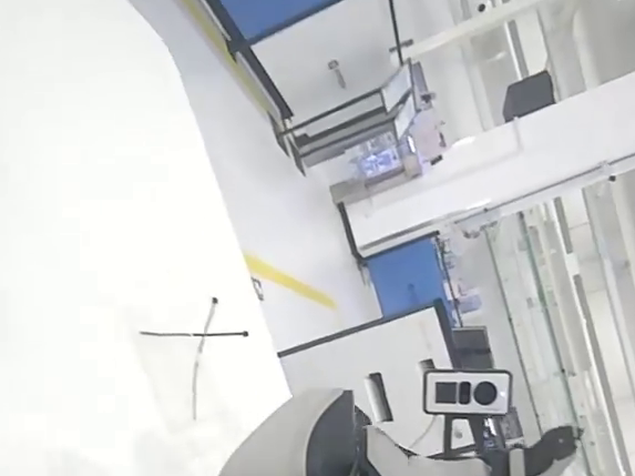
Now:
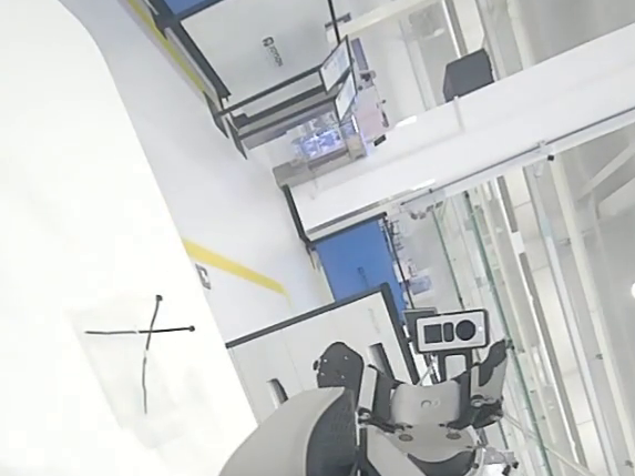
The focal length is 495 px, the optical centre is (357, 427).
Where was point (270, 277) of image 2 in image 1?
[322, 292]
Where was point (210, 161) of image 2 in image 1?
[271, 178]
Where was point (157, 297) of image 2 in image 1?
[213, 300]
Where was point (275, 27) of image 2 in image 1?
[340, 50]
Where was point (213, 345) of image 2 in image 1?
[266, 354]
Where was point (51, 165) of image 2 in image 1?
[120, 169]
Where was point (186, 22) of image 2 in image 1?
[256, 46]
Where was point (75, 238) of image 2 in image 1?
[138, 240]
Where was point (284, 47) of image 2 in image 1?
[347, 69]
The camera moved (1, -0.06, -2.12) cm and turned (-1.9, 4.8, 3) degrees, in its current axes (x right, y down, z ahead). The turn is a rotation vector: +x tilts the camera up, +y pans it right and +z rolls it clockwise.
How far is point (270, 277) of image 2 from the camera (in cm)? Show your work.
Match in image 1: (322, 292)
Lens distortion: small
Corrected for the turn = (322, 292) rotated by (1.9, -4.8, -3) degrees = (272, 276)
Parallax in x = 272 − 270 = 2 px, too small to triangulate
Depth by eye ≈ 320.9 cm
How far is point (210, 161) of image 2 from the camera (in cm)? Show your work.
Match in image 1: (271, 178)
Lens distortion: small
Corrected for the turn = (271, 178) rotated by (1.9, -4.8, -3) degrees = (212, 158)
Parallax in y = 158 − 161 = -3 px, too small to triangulate
Depth by eye ≈ 268.0 cm
